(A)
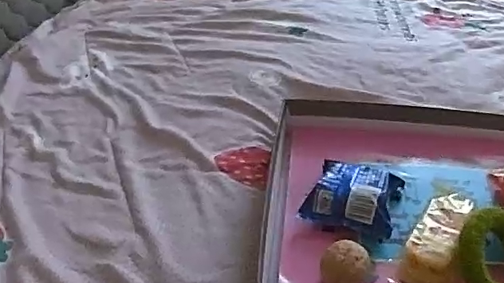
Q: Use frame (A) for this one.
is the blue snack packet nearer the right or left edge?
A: right
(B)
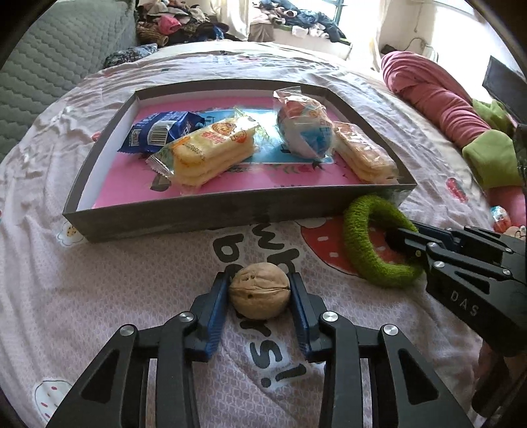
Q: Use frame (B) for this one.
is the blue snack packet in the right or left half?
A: left
